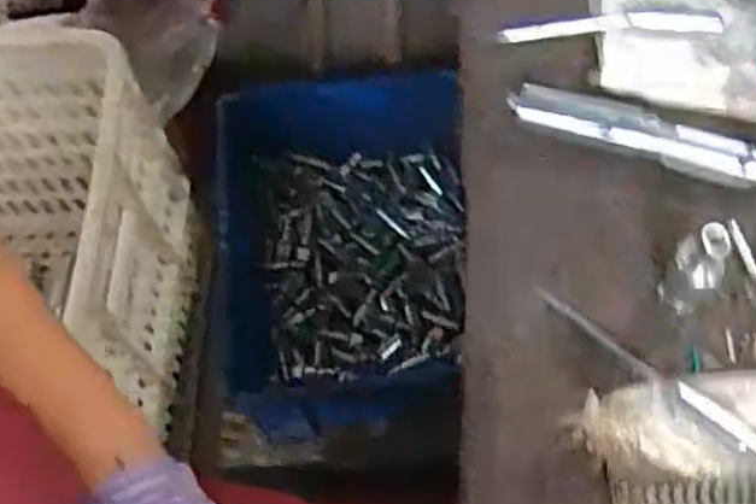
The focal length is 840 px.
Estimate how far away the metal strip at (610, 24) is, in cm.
45.7
